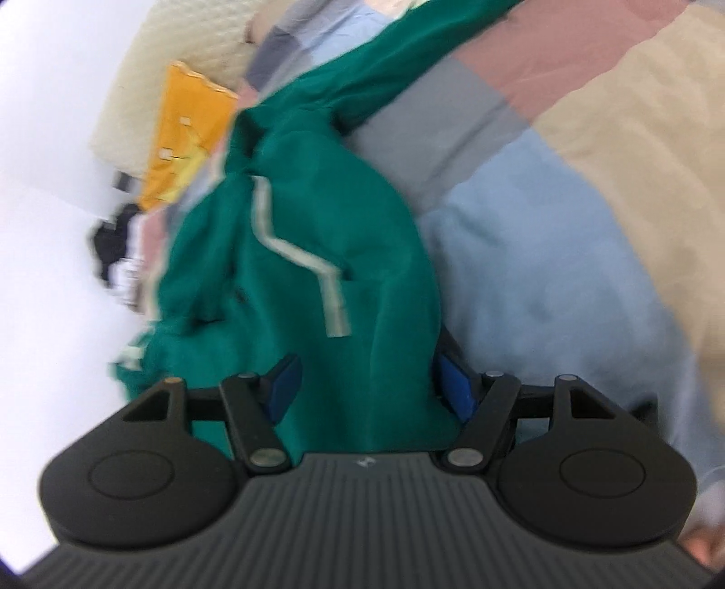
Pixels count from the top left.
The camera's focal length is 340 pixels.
From the camera's point of view, how much farther is the spot at [101, 372] than the spot at [596, 146]? A rough figure will do.

Approximately 91 centimetres.

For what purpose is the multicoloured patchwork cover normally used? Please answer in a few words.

Covering a bed.

Give me the range from the camera to the spot at [461, 229]. A rough figure will do.

I'd say 21 centimetres.

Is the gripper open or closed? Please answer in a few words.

The gripper is open.

For this image, determine the depth of the patchwork bed at [566, 253]. A rough figure will do.

16 centimetres.

Which is the more distant of the spot at [518, 225] and the spot at [388, 166]?

I'd go with the spot at [388, 166].

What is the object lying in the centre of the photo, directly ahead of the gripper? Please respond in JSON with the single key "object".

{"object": "dark green cloth item with a pale strip"}

